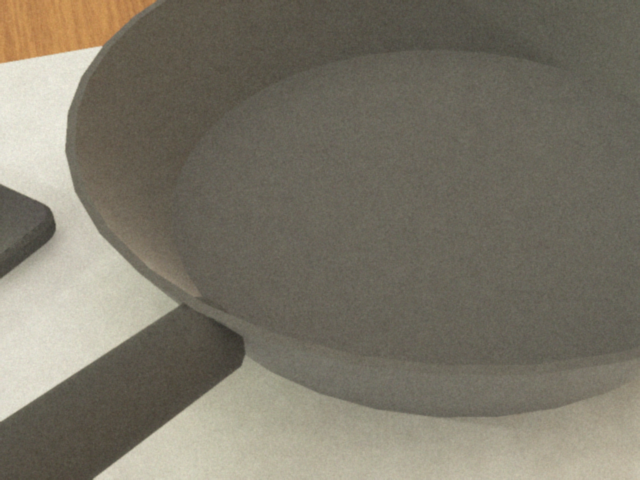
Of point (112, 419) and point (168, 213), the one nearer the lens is point (112, 419).
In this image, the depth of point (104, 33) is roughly 1.708 m.
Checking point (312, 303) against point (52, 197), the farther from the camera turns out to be point (52, 197).
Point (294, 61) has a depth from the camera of 0.395 m.
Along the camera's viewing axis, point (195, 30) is 0.369 m out.
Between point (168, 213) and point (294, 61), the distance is 0.100 m.
